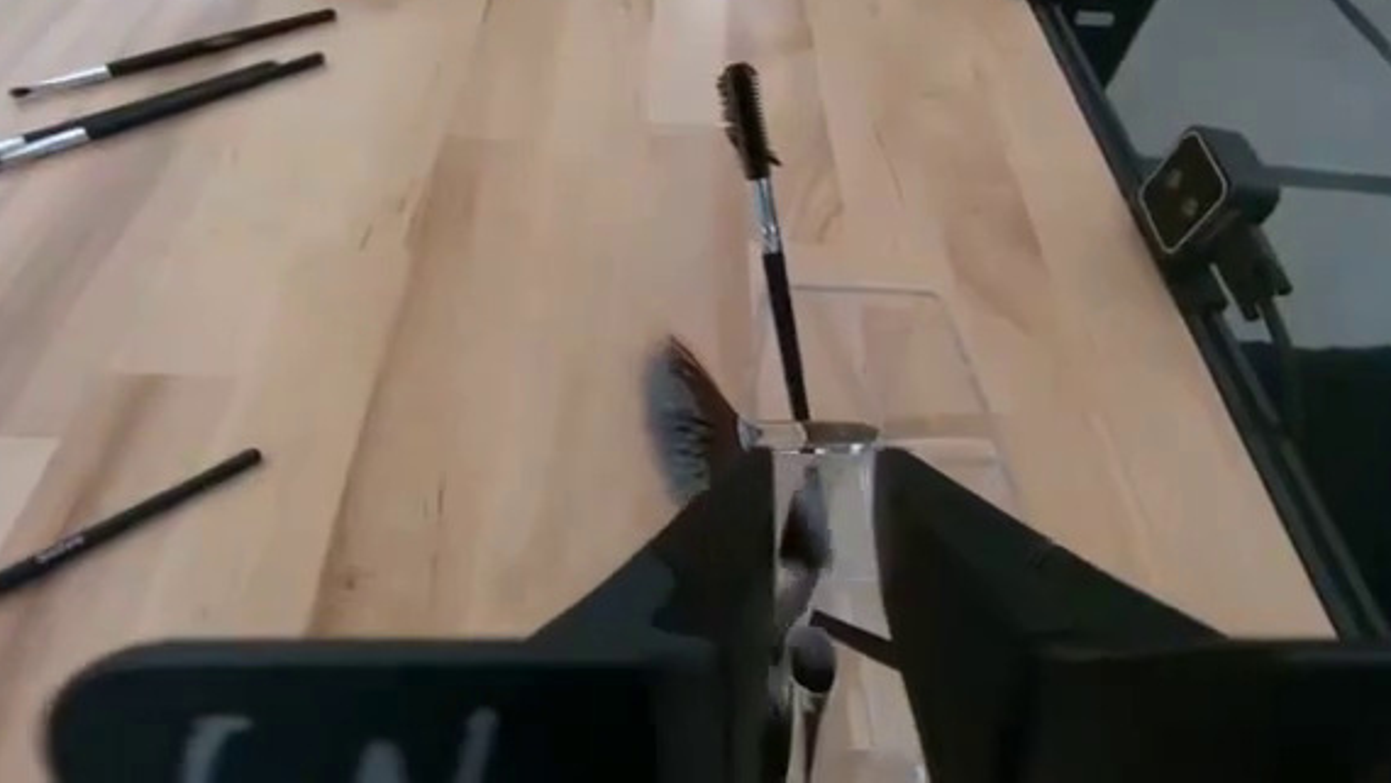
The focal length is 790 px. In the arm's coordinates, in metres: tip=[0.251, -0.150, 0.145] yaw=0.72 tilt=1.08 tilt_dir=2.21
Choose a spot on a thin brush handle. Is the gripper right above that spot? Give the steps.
Thin brush handle: at (118, 525)
Spot straight below the gripper: (711, 772)
Gap right in the image ≈ -0.189 m
Gap up in the image ≈ 0.062 m
Image right, in the arm's axes = (cos(yaw), sin(yaw)) = (cos(0.72), sin(0.72)) = (0.752, 0.659)
Image up, in the arm's axes = (-sin(yaw), cos(yaw)) = (-0.659, 0.752)
Move = gap right × image right + gap up × image up = -0.189 × (0.752, 0.659) + 0.062 × (-0.659, 0.752) = (-0.183, -0.078) m
New position = tip + move = (0.251, -0.150) + (-0.183, -0.078) = (0.068, -0.228) m
Distance to move = √((-0.183)² + (-0.078)²) = 0.199 m
Lined up (within 0.02 m)? 0.199 ≥ 0.02, so no
